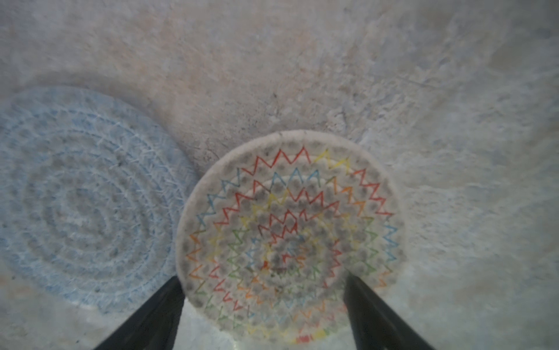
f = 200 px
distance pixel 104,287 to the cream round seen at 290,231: 10.0 centimeters
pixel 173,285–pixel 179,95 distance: 7.7 centimeters
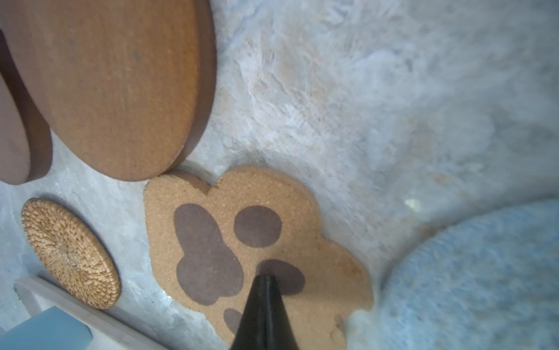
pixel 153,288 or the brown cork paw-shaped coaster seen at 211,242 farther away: pixel 153,288
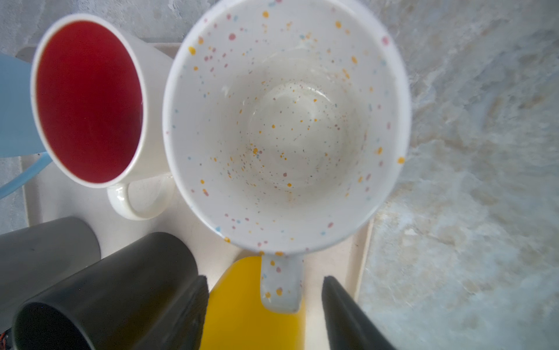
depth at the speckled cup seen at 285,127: 16.1 centimeters
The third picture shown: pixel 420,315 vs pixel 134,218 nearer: pixel 134,218
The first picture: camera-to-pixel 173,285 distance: 8.6 centimeters
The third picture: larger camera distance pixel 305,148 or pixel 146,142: pixel 305,148
